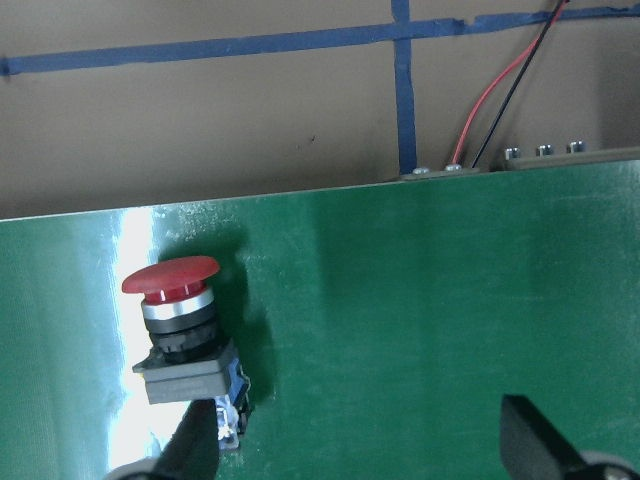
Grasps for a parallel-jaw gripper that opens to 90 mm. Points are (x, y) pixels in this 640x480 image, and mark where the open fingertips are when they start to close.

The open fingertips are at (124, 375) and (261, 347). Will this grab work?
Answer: Yes

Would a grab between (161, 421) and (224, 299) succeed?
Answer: No

